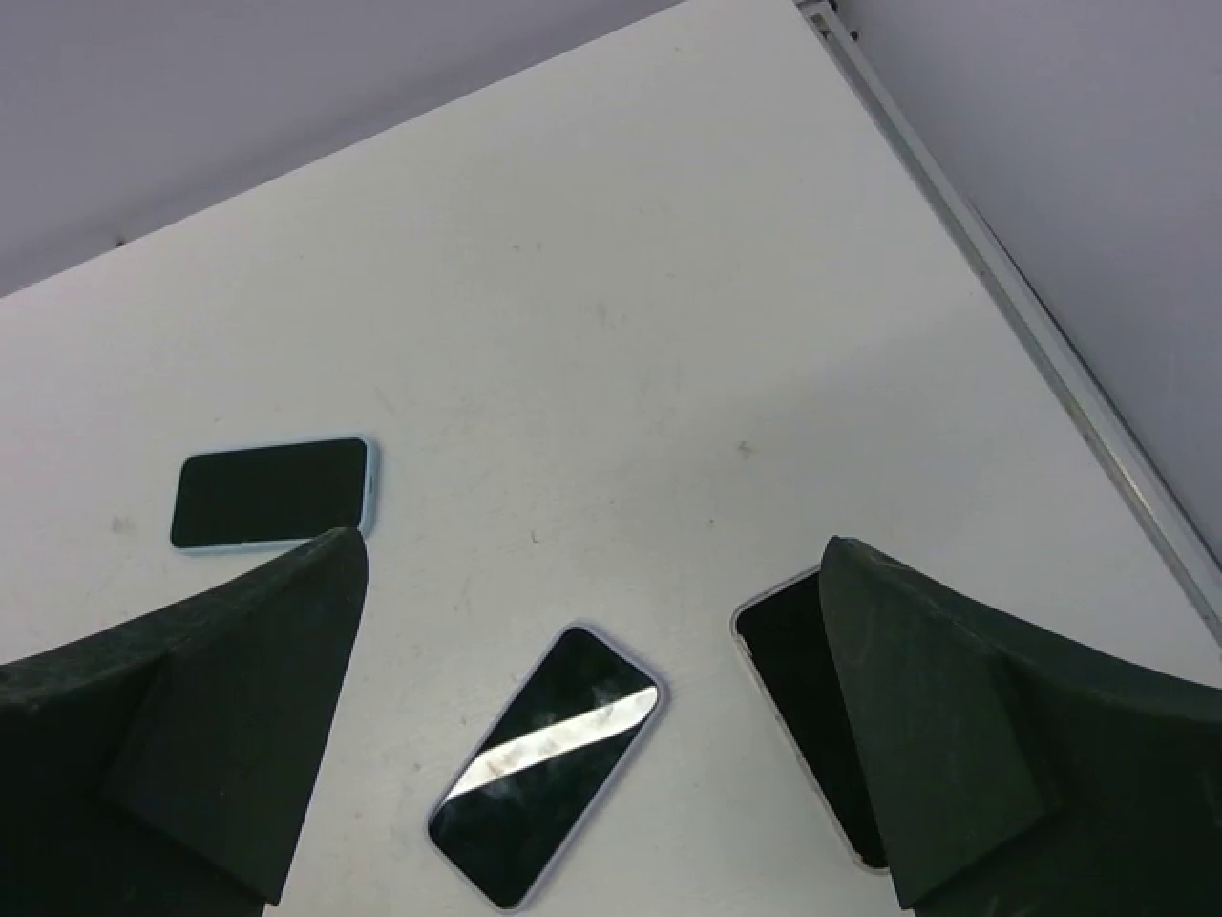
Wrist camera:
[INFO] the phone at <545, 763> end-to-end length (metres): 0.147
[INFO] the phone at <545, 763> aperture needed (metres): 0.071
